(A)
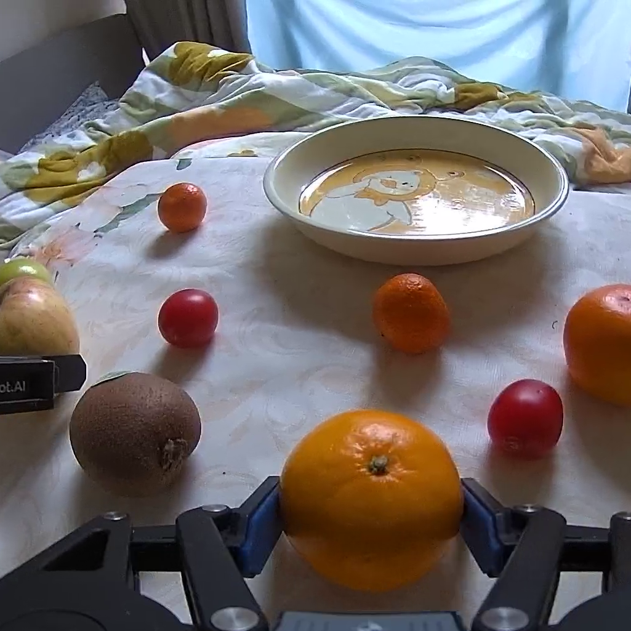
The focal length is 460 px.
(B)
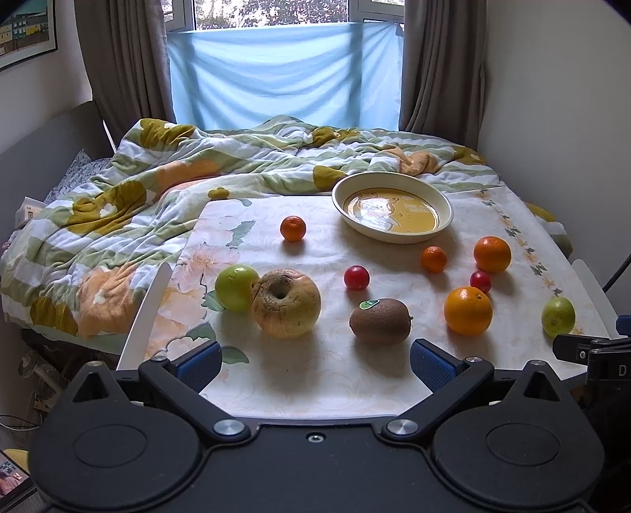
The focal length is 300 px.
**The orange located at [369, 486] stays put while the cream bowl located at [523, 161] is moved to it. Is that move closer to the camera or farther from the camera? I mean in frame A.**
closer

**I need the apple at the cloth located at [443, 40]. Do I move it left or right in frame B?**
right

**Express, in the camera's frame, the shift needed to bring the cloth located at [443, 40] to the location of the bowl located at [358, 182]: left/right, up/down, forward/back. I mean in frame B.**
left by 0.56 m; down by 1.00 m; back by 0.49 m

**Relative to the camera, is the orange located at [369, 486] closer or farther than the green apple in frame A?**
closer

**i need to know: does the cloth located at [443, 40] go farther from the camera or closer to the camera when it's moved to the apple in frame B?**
closer

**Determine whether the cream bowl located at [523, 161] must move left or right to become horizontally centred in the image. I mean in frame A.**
left

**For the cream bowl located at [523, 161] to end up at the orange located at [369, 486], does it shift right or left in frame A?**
left

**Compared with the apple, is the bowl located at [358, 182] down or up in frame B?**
up

